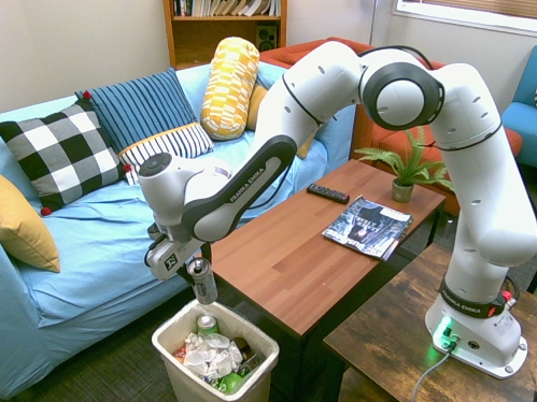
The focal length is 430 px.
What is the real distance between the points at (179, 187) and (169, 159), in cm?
5.6
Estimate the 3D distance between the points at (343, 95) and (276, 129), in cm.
12.4
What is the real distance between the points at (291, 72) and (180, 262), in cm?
47.6
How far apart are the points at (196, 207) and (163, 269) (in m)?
0.220
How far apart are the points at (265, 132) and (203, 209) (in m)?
0.170
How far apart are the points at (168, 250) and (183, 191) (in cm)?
14.3
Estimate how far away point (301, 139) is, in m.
0.736
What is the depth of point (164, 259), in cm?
89.2
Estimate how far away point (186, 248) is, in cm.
94.2
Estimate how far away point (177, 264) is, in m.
0.933
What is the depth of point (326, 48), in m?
0.688
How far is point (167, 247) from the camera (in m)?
0.890
